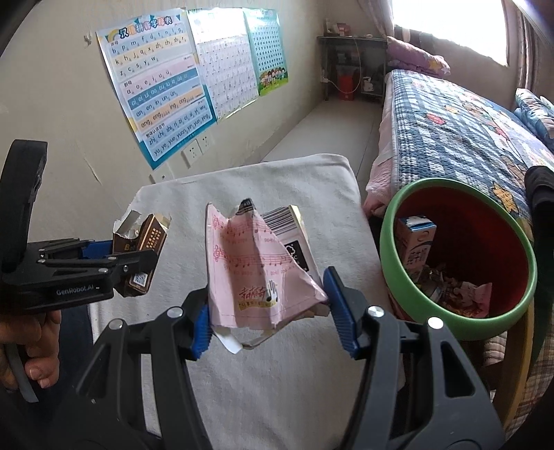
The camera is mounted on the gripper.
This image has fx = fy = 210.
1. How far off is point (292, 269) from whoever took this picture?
4.0 in
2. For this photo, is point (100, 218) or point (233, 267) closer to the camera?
Point (233, 267)
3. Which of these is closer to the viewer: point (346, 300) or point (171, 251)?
Point (346, 300)
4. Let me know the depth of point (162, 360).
1.9 in
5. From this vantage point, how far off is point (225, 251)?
3.9 in
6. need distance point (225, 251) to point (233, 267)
0.3 in
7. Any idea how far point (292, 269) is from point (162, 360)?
2.8 in
